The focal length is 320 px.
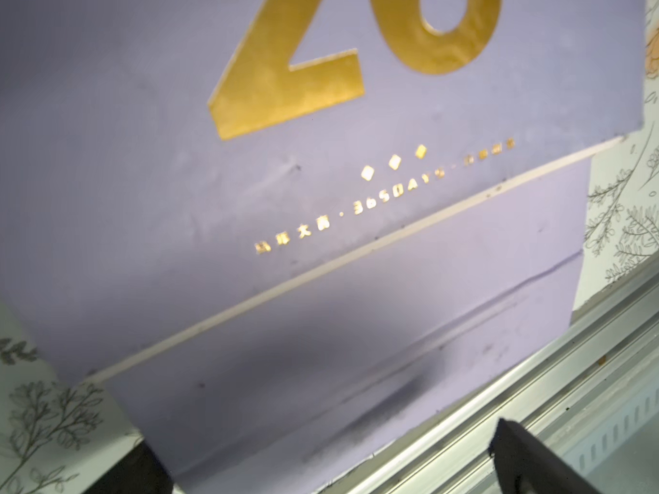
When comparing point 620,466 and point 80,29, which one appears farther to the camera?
point 620,466

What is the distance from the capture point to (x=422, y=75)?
0.065 m

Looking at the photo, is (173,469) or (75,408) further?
(75,408)

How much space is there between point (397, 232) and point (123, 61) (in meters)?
0.058

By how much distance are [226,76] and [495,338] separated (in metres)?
0.108

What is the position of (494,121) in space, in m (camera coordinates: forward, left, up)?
(0.074, -0.037, 0.027)

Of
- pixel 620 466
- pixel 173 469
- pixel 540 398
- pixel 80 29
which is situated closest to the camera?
pixel 80 29

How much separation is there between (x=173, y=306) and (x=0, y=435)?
0.082 meters

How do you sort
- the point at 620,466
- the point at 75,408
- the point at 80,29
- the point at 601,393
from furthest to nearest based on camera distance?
the point at 620,466 > the point at 601,393 > the point at 75,408 > the point at 80,29

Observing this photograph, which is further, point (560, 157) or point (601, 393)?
point (601, 393)

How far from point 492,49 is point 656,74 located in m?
0.148

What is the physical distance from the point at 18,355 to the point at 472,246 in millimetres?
127

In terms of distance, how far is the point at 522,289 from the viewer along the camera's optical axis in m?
0.106

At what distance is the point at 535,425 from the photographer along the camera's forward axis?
0.190m

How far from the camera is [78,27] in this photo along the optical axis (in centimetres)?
4.7

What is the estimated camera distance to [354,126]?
0.063 m

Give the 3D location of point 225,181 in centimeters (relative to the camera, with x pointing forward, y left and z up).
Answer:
(5.8, 1.8, 1.1)

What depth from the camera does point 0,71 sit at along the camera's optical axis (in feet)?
0.151

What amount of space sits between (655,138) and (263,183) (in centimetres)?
20.7

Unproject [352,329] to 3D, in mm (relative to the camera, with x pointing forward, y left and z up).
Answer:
(83, -6, -20)

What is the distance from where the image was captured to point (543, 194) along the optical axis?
3.59 inches

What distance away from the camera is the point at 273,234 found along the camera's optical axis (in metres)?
0.064

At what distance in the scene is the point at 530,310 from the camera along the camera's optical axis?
0.112 meters
